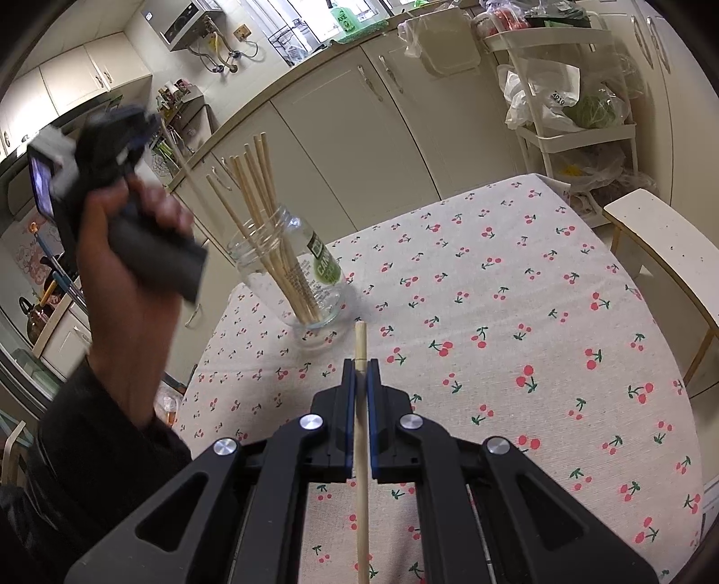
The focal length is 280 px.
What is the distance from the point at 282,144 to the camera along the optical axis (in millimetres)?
883

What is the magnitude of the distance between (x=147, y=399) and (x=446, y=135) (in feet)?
3.160

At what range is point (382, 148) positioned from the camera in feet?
2.765

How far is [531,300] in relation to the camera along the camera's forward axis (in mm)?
176

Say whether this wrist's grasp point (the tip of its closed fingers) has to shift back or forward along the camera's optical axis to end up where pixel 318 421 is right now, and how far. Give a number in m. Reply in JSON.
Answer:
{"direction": "back", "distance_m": 0.055}

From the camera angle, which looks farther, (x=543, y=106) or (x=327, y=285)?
(x=543, y=106)

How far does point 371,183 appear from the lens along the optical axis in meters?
0.961

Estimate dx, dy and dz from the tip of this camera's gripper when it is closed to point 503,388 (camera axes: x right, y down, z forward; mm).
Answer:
(87, 17, 19)

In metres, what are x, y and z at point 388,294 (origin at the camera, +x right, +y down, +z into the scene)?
(0.026, -0.007, 0.264)

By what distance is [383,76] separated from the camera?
2.100 ft

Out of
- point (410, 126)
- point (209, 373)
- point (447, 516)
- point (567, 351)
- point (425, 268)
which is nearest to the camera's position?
point (447, 516)

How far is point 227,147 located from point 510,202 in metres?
1.093

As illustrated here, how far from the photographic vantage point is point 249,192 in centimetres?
21.9

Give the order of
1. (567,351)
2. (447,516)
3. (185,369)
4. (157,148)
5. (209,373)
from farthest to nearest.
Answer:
(157,148), (185,369), (209,373), (567,351), (447,516)

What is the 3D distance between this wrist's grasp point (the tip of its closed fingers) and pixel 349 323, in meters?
0.136

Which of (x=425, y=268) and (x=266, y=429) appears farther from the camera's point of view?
(x=425, y=268)

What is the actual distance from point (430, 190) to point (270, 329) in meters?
0.830

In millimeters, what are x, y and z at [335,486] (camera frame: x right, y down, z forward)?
(-18, 125, 156)

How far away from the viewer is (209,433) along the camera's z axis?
9.81 inches

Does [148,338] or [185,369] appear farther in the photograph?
[185,369]

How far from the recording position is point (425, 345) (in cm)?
20.3

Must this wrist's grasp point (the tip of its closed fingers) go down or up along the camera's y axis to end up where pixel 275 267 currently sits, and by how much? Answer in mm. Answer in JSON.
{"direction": "up", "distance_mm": 65}

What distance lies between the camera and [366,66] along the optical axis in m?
0.624

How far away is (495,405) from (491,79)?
2.887 feet

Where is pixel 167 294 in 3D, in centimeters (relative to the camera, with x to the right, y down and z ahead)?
(-12.7, -0.4, 14.9)

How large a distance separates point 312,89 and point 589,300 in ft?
3.128

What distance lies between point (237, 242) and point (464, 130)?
0.825 meters
